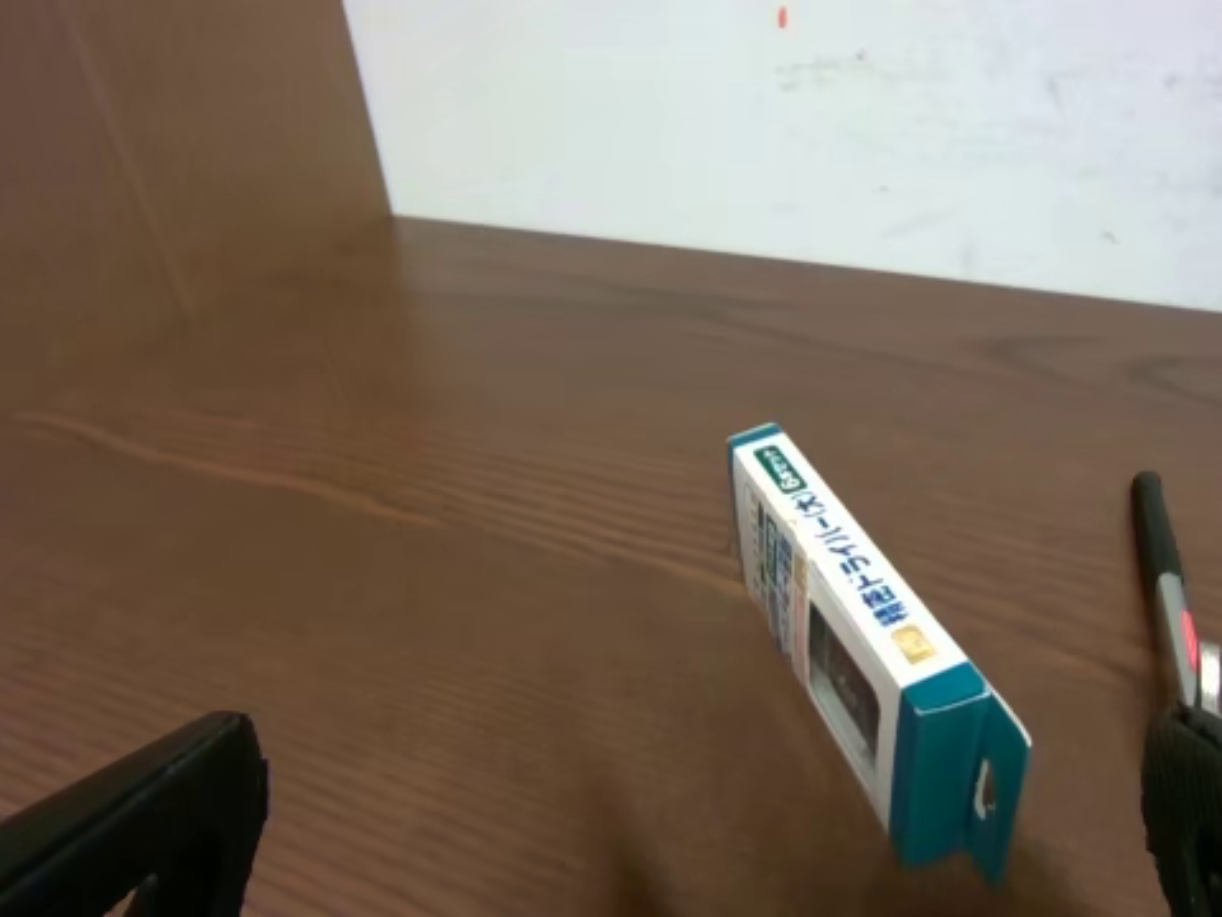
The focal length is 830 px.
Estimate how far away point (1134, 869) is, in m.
0.248
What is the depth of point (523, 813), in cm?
26.5
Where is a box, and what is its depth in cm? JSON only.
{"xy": [927, 734], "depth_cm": 20.9}
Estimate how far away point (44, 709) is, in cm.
30.0
